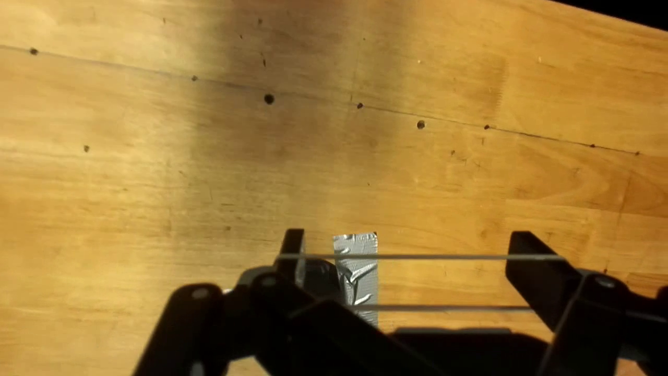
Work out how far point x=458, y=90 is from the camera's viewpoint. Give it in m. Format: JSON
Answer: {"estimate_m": 0.404}
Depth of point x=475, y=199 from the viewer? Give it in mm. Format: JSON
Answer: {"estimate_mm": 432}
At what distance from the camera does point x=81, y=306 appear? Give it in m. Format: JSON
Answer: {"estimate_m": 0.363}
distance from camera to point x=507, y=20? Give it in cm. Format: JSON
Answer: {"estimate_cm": 39.9}
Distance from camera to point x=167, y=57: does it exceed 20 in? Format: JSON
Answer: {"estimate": false}
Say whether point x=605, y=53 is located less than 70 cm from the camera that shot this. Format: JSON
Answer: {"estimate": true}
